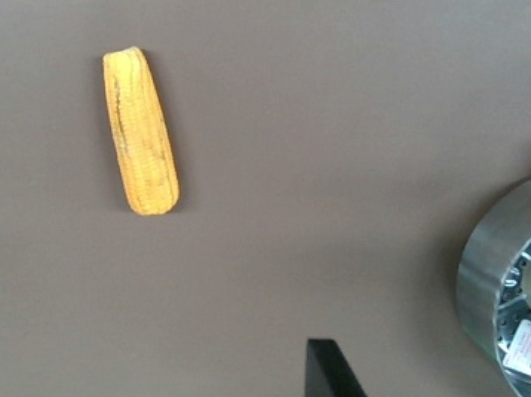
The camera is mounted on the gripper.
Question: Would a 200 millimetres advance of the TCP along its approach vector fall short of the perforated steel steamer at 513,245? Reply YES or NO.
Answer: YES

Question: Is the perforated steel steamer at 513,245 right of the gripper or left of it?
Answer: right

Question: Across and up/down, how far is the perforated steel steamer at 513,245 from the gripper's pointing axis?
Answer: 304 millimetres right; 68 millimetres down

